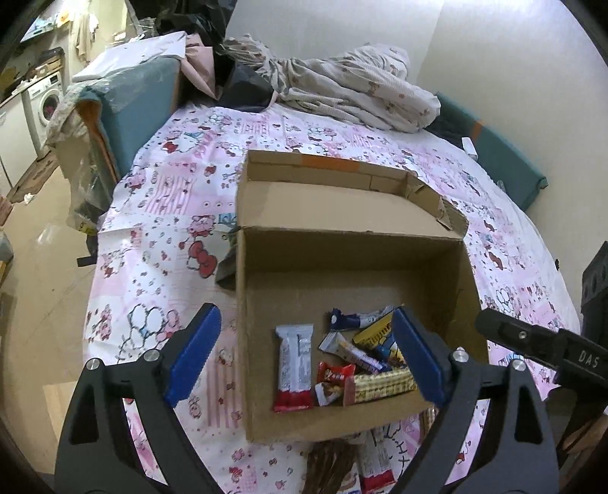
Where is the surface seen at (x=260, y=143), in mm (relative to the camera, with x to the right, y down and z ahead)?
(-113, -251, 546)

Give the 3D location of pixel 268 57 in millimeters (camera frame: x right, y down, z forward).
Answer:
(-190, -957, 912)

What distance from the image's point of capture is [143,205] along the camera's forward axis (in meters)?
0.353

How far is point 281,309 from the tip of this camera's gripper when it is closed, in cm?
15.4

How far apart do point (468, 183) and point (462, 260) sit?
0.645 meters

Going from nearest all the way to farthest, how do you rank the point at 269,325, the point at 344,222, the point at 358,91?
the point at 344,222
the point at 269,325
the point at 358,91

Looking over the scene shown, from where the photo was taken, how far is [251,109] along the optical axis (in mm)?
720

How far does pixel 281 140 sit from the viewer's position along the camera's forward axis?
0.592 m

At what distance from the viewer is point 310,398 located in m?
0.225

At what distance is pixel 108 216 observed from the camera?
0.323 m

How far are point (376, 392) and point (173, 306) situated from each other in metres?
0.268

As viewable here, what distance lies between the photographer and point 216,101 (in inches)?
27.31

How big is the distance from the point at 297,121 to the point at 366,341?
720mm

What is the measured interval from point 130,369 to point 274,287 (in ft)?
0.761

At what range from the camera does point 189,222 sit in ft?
1.141

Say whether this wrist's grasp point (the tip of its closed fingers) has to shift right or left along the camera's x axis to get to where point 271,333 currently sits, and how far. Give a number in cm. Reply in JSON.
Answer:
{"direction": "left", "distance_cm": 3.9}

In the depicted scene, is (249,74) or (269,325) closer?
(269,325)

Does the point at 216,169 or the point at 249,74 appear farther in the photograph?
the point at 249,74

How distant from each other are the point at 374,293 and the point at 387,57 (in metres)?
1.179

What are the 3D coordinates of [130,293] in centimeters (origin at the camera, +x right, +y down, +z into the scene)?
(-24.3, 6.9, 25.3)

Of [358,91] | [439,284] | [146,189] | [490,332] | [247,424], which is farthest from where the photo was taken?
[358,91]

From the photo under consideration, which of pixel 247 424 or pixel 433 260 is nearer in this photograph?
pixel 247 424

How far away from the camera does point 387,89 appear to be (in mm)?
751

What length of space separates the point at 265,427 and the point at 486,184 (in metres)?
1.108

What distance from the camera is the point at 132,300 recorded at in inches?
9.79

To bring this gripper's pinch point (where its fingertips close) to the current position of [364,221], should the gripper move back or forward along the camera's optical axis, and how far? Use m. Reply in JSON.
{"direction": "forward", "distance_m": 0.119}

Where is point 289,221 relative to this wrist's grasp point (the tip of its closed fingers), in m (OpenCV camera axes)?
(-0.015, -0.056, 0.091)
